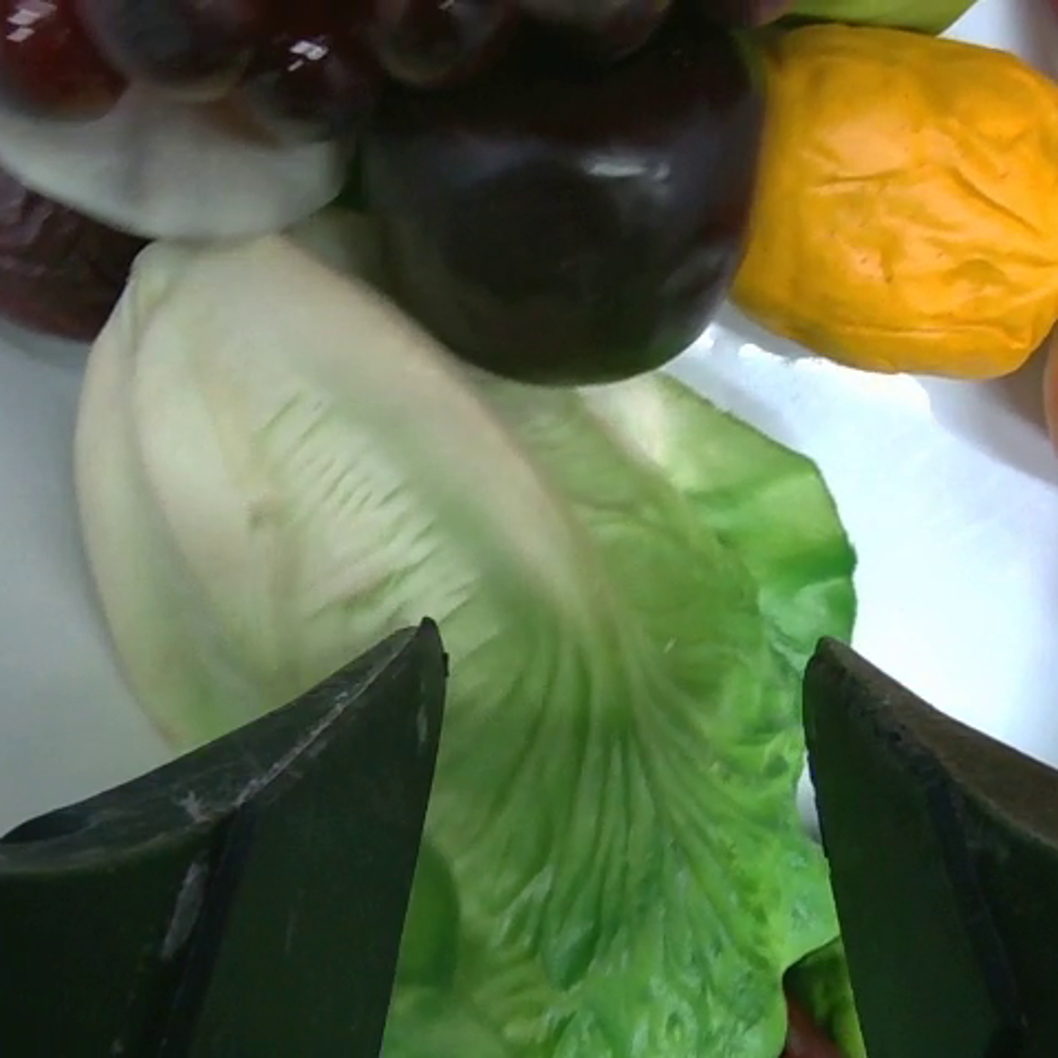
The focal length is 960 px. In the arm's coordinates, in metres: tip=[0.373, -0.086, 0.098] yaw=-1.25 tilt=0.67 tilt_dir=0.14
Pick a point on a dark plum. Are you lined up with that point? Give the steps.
Dark plum: at (40, 263)
Going straight down, the gripper lands at: (615, 650)
Offset right in the picture ~ -0.093 m
Offset up in the picture ~ 0.062 m
Picture right, in the arm's axes = (cos(yaw), sin(yaw)) = (cos(-1.25), sin(-1.25)) = (0.315, -0.949)
Picture up, in the arm's axes = (-sin(yaw), cos(yaw)) = (0.949, 0.315)
Move = offset right * picture right + offset up * picture up = -0.093 * (0.315, -0.949) + 0.062 * (0.949, 0.315) = (0.030, 0.108) m
Target = tip + move = (0.373, -0.086) + (0.030, 0.108) = (0.403, 0.022) m
Distance to move = sqrt(0.030**2 + 0.108**2) = 0.112 m
Lined up (within 0.02 m)? 0.112 >= 0.02, so no
